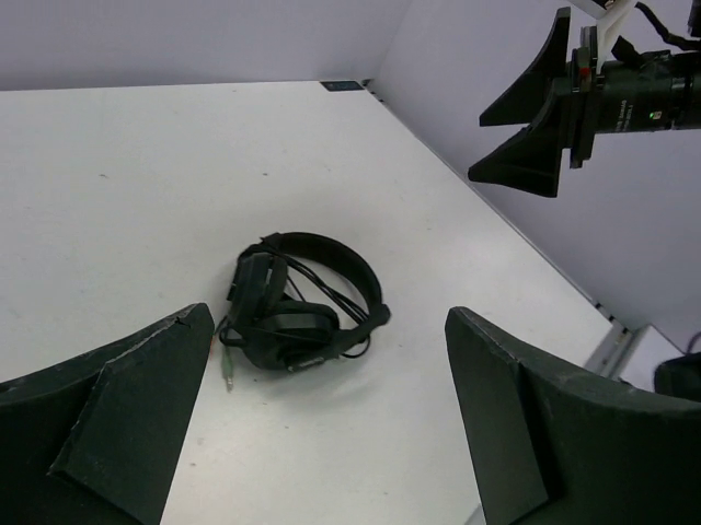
1. Which sits closer to the camera, the spot at pixel 391,263 or the spot at pixel 268,71, in this frame?
The spot at pixel 391,263
2. Give me the range from the camera to the spot at pixel 98,119. (in centimetres)
55.4 cm
3. What's the distance from my viewpoint to the spot at pixel 128,415? (in centimetres)
9.4 cm
4. Which one is more in the foreground, the spot at pixel 563,463 or the spot at pixel 372,173?
The spot at pixel 563,463
5. What's the range from the camera to the spot at pixel 276,458? (in centimetres)
38.0 cm
6. I want to know how far the spot at pixel 563,463 is from the spot at pixel 372,173. (in centimetres)
68.4 cm
7. Q: distance between the spot at pixel 128,415 and the spot at pixel 391,263? (in centimetres)
52.3 cm
